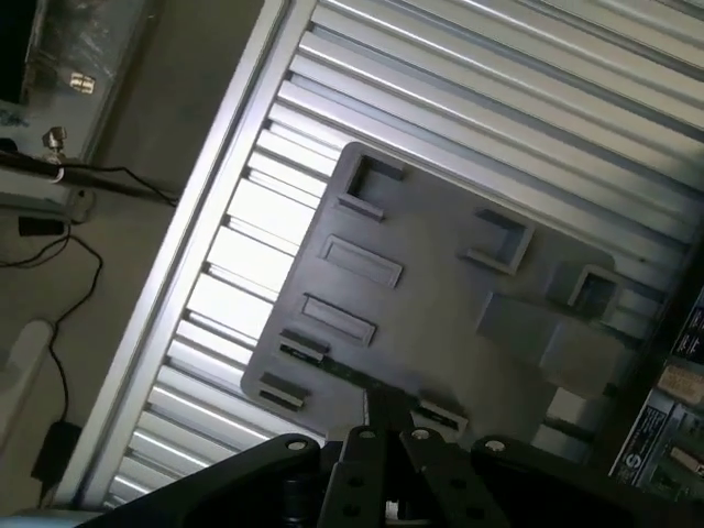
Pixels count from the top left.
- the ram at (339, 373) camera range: 30.6 centimetres
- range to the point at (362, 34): 32.6 centimetres
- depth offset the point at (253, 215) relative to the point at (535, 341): 13.3 centimetres
